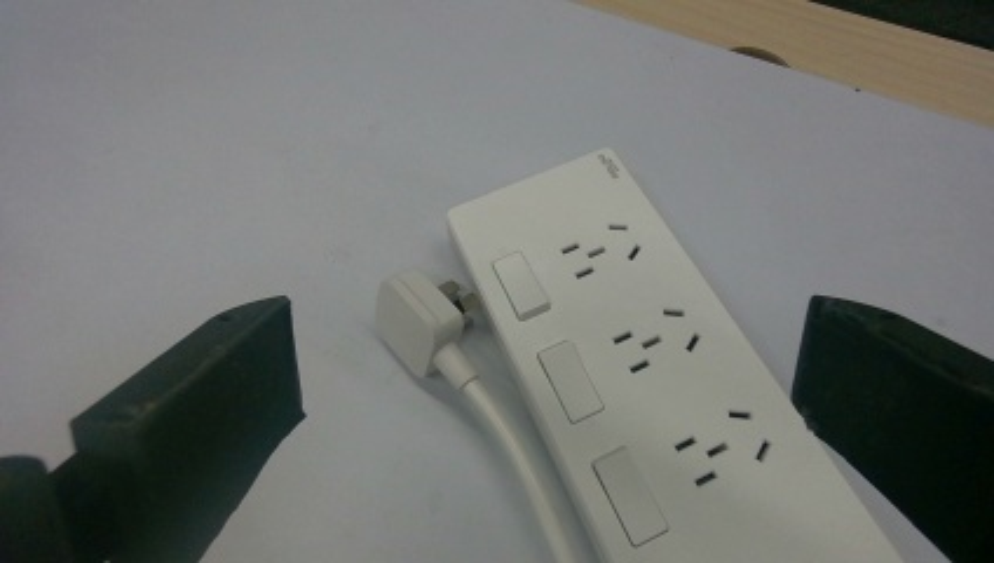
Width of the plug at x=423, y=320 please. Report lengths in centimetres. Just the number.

3.8

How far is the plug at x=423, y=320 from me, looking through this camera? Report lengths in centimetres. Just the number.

19.2

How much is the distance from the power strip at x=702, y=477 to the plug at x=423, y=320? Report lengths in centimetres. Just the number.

11.3

